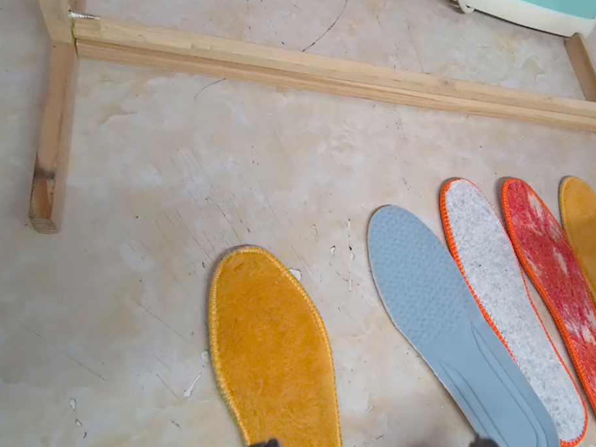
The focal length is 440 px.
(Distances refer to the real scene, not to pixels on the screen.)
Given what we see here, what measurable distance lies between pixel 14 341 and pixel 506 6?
0.586 metres

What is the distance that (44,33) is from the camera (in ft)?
1.179

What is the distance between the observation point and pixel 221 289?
12.54 inches

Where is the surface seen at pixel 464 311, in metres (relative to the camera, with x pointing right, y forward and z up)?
(0.146, 0.364, -0.072)

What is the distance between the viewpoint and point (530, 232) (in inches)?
16.38

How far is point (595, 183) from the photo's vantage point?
48.6 cm

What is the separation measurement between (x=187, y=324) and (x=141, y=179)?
104mm

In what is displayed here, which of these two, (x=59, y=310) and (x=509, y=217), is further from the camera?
(x=509, y=217)

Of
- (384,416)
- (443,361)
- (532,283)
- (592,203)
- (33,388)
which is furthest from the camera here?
(592,203)

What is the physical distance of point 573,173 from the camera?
1.577ft

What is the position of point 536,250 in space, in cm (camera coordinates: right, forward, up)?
(24.2, 41.1, -2.5)

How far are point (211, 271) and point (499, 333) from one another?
0.247 m

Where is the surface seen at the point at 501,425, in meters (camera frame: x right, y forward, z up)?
(0.165, 0.333, -0.152)

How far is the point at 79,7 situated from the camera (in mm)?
366

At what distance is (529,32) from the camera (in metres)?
0.560

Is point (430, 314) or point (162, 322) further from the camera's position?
point (430, 314)

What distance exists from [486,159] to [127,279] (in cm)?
35.6

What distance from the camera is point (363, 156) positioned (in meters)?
0.402

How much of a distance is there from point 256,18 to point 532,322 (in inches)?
14.67

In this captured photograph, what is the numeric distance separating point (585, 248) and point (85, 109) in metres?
0.481

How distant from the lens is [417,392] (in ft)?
1.097

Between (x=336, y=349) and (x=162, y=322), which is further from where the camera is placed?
(x=336, y=349)

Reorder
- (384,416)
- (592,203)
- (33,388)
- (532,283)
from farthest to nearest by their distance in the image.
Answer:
(592,203) → (532,283) → (384,416) → (33,388)
